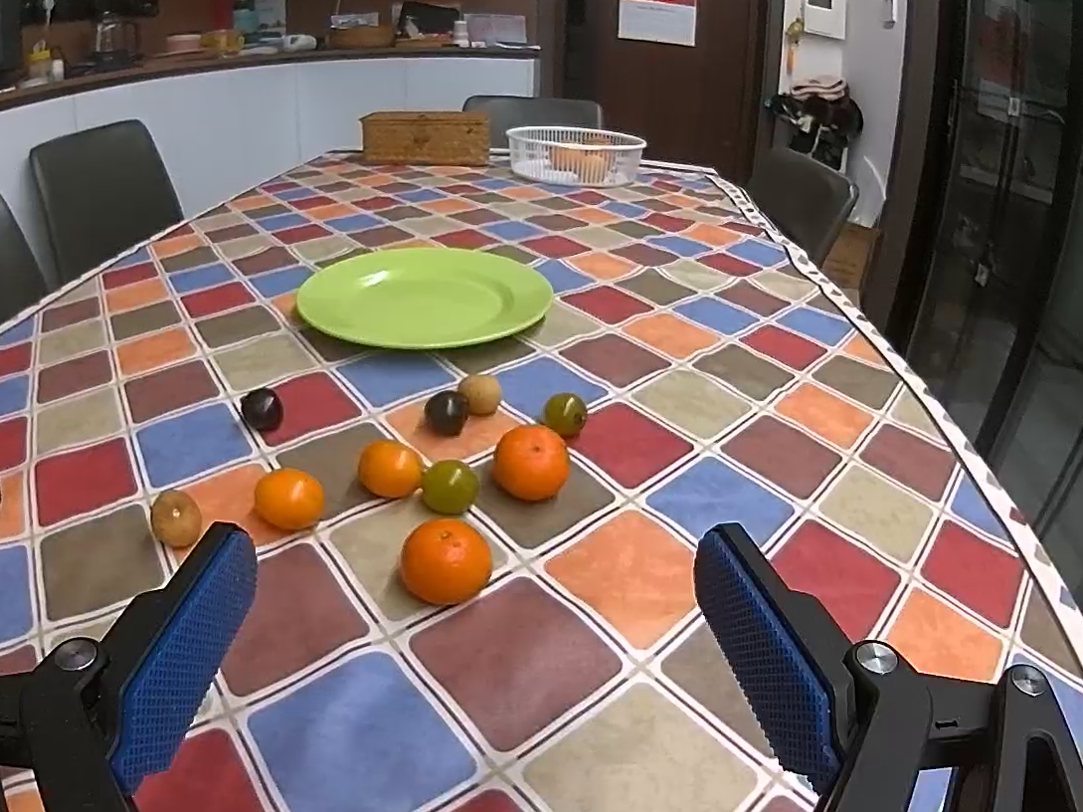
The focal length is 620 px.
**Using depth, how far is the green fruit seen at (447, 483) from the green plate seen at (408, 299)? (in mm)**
About 274 millimeters apart.

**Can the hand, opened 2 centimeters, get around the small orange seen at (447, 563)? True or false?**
false

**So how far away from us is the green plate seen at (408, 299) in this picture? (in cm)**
54.9 centimeters.

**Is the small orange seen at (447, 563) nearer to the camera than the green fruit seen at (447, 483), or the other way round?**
Should be the small orange.

